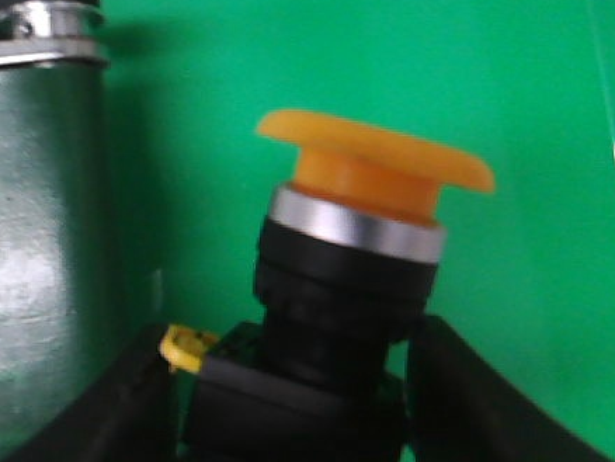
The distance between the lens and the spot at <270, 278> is 11 centimetres.
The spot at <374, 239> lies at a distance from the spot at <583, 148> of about 21 centimetres.
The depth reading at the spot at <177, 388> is 9 centimetres.
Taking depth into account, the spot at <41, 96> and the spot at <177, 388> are 11 centimetres apart.
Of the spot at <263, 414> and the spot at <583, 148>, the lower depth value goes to the spot at <263, 414>.
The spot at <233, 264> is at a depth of 24 centimetres.
